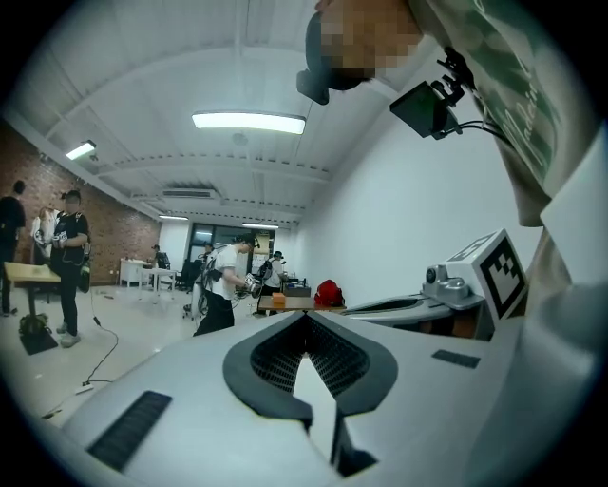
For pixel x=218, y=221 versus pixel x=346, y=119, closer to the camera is pixel x=346, y=119.
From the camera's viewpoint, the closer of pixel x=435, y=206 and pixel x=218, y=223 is pixel x=435, y=206.
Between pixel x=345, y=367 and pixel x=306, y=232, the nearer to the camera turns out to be pixel x=345, y=367.
